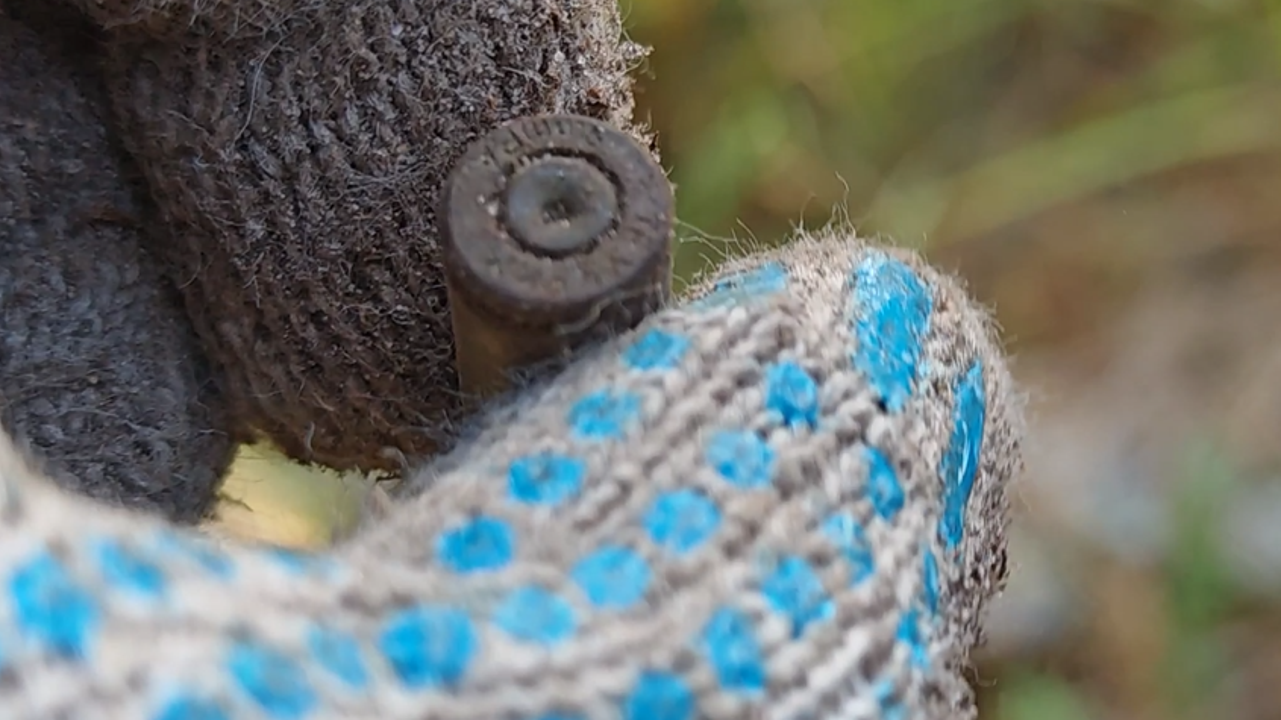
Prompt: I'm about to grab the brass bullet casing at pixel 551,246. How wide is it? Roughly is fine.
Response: ~1 centimetre.

